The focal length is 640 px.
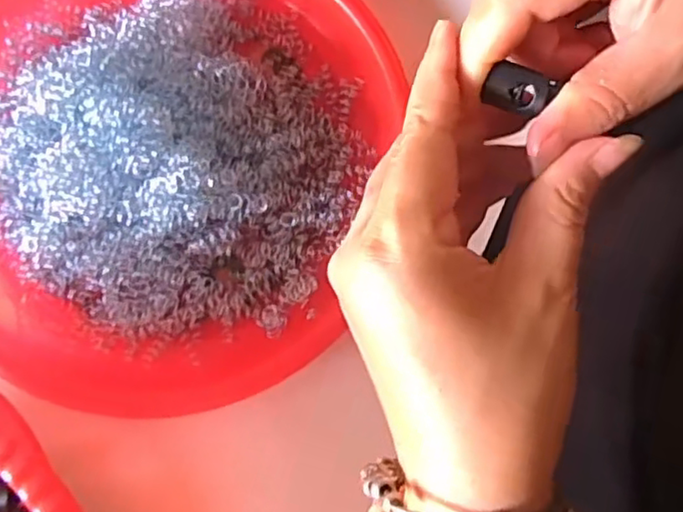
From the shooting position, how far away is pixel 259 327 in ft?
0.979

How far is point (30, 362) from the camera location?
29.2cm

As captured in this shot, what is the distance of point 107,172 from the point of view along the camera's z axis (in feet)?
0.986

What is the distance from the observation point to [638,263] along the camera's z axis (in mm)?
293

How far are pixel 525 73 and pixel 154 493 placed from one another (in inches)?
8.90

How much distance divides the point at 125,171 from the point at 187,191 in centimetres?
3.1

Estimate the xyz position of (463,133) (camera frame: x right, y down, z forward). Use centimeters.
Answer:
(4.0, -4.1, 20.7)

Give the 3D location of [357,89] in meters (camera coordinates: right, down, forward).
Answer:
(0.008, -0.083, 0.309)

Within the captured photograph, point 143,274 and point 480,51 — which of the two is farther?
point 143,274

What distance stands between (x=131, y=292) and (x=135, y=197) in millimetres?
43

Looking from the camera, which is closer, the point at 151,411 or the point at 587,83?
the point at 587,83

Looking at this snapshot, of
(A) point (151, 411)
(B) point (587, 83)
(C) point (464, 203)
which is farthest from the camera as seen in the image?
(A) point (151, 411)

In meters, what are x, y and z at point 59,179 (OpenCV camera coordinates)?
(-0.129, -0.036, 0.301)

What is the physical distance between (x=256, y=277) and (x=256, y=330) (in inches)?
0.95

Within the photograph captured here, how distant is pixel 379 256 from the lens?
17.2cm

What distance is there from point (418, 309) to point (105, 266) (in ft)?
0.579

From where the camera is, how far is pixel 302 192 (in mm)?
303

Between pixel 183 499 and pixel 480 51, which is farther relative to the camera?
pixel 183 499

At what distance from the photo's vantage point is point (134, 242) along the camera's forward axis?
0.295 m

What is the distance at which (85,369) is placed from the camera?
29.4 centimetres

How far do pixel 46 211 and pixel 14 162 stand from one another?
0.090 ft

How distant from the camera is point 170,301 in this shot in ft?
0.965

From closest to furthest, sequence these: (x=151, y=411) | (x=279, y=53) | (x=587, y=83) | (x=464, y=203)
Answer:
1. (x=587, y=83)
2. (x=464, y=203)
3. (x=151, y=411)
4. (x=279, y=53)
